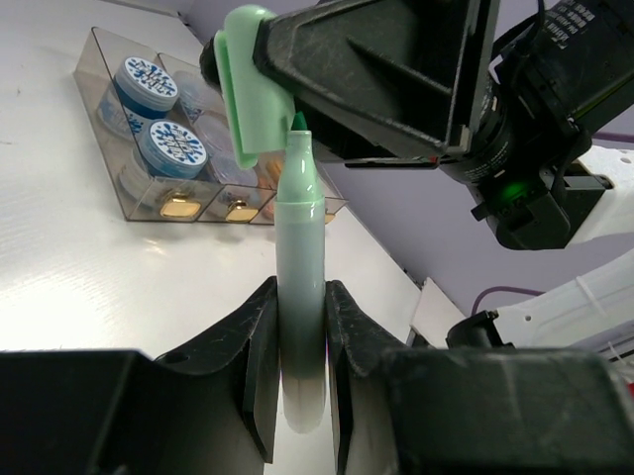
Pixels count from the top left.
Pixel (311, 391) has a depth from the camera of 1.8 in.
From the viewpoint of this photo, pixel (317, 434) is 2.5 in away.
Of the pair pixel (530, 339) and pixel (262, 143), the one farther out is pixel (530, 339).
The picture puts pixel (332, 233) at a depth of 24.8 in.
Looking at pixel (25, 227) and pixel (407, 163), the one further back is pixel (25, 227).
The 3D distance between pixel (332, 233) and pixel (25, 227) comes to 16.3 in.
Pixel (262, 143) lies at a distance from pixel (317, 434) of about 3.2 in.
